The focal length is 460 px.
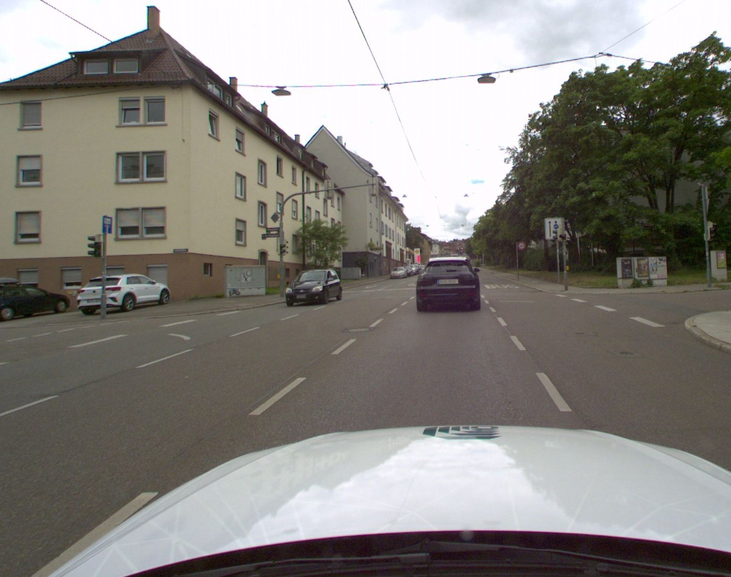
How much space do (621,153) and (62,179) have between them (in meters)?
30.4

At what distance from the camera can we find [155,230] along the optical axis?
26161mm

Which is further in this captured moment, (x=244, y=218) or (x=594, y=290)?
(x=244, y=218)

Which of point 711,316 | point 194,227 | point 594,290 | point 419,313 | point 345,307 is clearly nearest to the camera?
point 711,316

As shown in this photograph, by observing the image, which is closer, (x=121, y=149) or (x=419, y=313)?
(x=419, y=313)

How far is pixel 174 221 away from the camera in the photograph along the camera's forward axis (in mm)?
25553

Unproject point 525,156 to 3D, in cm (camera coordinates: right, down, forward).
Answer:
(1142, -919, 3057)

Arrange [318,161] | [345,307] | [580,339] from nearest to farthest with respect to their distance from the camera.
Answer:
[580,339], [345,307], [318,161]

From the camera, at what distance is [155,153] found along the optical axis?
25.8m

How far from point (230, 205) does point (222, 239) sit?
2.31 metres

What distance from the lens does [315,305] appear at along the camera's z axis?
18972mm

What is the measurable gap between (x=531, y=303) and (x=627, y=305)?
3.21 m

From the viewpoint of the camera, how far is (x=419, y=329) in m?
10.2

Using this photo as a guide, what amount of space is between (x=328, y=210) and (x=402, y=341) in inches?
1681

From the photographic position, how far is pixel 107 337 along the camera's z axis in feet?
42.2

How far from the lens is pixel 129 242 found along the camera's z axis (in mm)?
26029

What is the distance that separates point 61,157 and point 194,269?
8.77 metres

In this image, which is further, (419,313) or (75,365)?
(419,313)

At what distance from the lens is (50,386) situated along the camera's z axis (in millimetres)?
7591

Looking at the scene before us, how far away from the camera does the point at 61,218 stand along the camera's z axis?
1053 inches

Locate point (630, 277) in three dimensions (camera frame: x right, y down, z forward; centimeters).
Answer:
(1281, -45, 2027)

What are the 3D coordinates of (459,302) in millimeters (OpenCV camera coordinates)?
(2813, 409, 13172)

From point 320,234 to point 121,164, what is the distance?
16.2 m
